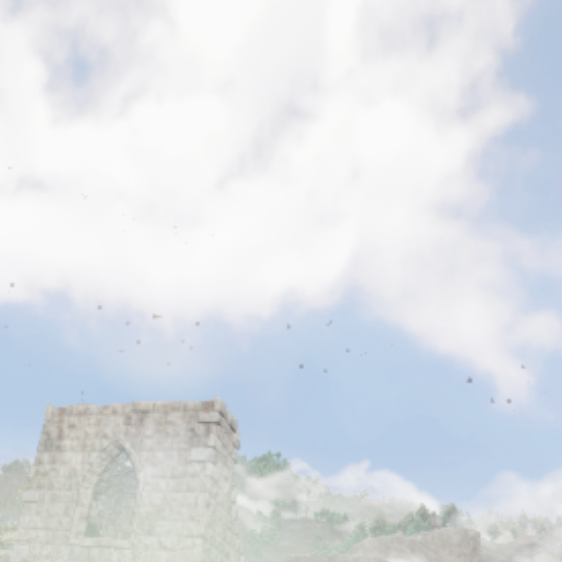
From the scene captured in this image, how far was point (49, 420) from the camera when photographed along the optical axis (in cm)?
1962

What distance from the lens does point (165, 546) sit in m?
16.2

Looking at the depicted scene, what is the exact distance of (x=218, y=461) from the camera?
18.1 m

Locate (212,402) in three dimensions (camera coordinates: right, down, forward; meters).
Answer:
(-2.05, 3.62, 18.63)

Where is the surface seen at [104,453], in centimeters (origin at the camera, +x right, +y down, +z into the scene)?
(-530, 519, 1837)

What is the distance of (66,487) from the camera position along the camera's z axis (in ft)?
59.0

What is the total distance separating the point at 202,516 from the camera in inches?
651

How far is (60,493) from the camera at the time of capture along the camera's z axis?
17905mm

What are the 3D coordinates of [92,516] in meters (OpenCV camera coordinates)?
(-6.67, 8.35, 21.24)

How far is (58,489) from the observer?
59.1ft

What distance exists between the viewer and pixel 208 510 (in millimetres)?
16887

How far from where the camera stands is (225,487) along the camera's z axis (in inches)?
722
